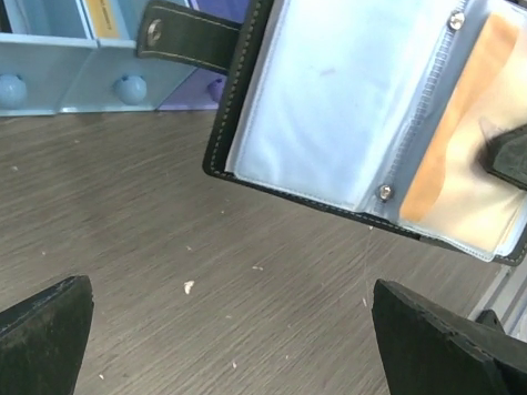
How far is the fingertip position from the small black folding card holder at pixel [185, 36]?
=> Approximately 0.094 m.
